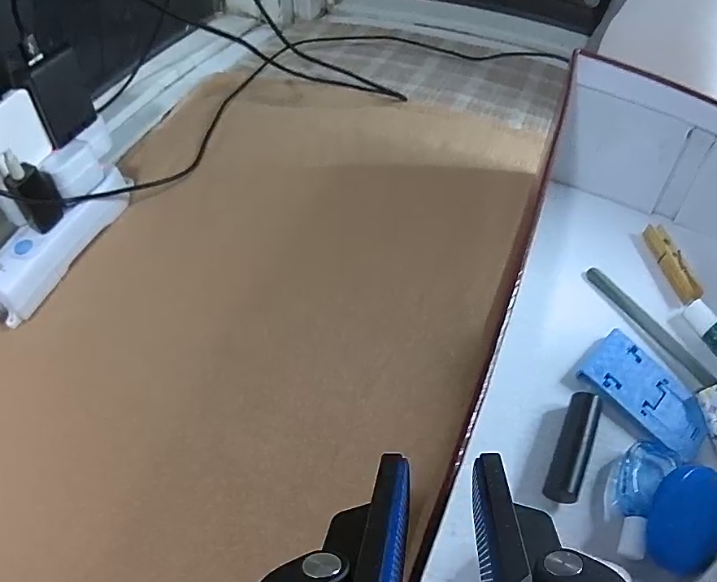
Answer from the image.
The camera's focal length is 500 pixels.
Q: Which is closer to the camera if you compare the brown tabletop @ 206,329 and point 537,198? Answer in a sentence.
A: The nearer one is point 537,198.
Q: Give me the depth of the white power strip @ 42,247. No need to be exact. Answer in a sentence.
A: The white power strip @ 42,247 sits about 279 millimetres away.
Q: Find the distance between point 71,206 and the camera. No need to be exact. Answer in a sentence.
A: The depth is 296 millimetres.
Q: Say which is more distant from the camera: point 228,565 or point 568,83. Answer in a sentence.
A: Point 568,83 is deeper.
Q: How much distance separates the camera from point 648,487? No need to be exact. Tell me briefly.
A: 178 millimetres or so.
